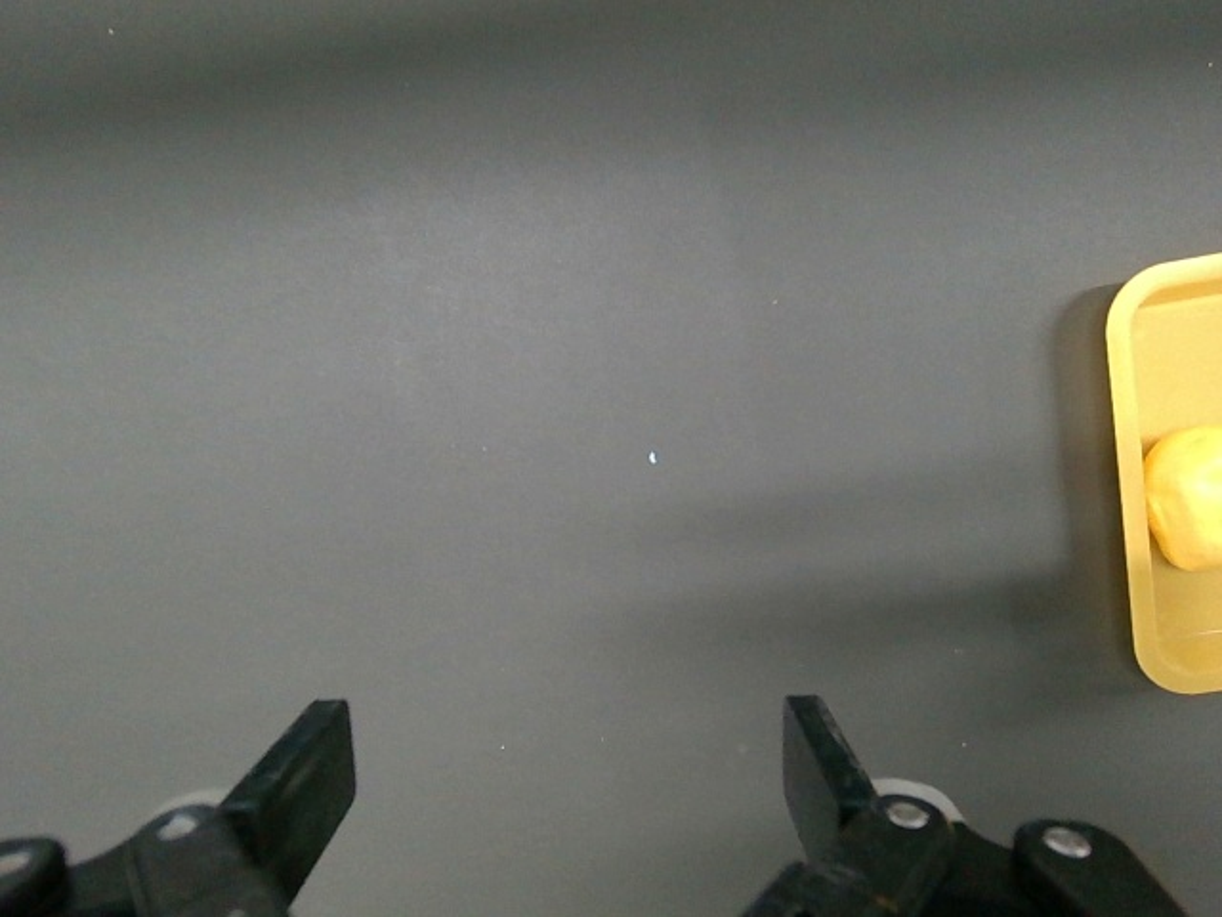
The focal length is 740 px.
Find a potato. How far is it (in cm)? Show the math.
Location: (1188, 495)
Endpoints: (1182, 430), (1182, 568)
Apparent span = 568 − 430 = 138 px
Real span ≈ 8.1 cm
Distance from the camera = focal length × real span ÷ apparent span = 740 × 8.1 ÷ 138 = 43.4 cm
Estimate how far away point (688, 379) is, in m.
0.464
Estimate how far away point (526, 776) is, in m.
0.498
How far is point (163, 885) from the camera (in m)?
0.091
